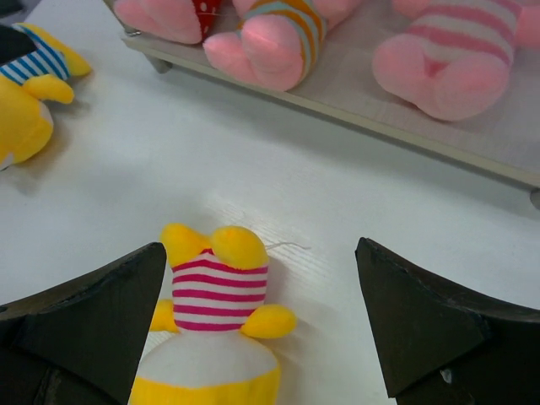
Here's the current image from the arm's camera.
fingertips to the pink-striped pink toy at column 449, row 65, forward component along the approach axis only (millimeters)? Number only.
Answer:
128
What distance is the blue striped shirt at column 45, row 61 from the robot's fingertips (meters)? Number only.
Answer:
0.432
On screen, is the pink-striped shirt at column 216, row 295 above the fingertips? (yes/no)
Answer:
No.
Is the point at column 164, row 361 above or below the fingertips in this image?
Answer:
Below.
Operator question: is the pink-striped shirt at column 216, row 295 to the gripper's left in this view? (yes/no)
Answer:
Yes.
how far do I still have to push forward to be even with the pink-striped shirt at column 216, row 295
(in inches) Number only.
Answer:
1.2
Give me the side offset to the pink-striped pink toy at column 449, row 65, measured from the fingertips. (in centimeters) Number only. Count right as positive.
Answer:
+12.3
